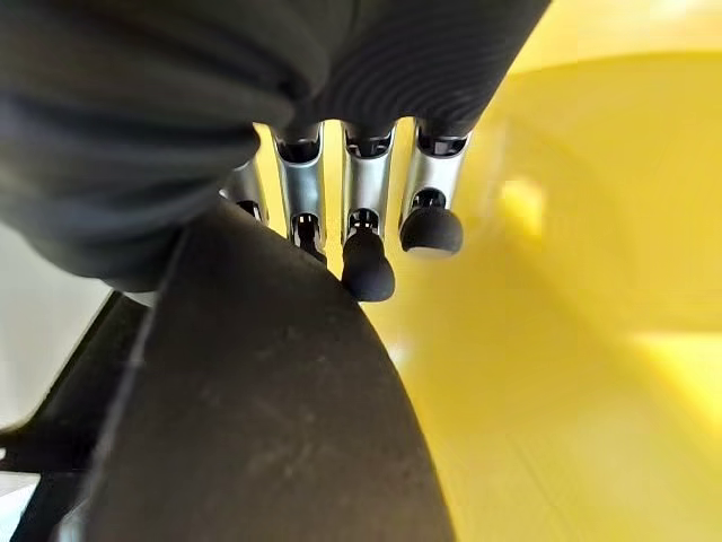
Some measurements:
Point (167,401) — depth? Reply in plain English.
Estimated at 4.8 centimetres.

depth from camera for point (384,27)
Reply in plain English.
Roughly 5.8 centimetres.

Judging by depth only, is point (44,59) nearer to the viewer than point (363,461)? Reply YES or NO.
YES

What is the distance between the camera and point (368,360)? Reply in plain English.
Maybe 7.4 centimetres.

Based on this photo, what's the distance between point (384,27) and point (167,401)? Reply in plain English.
approx 6.6 centimetres

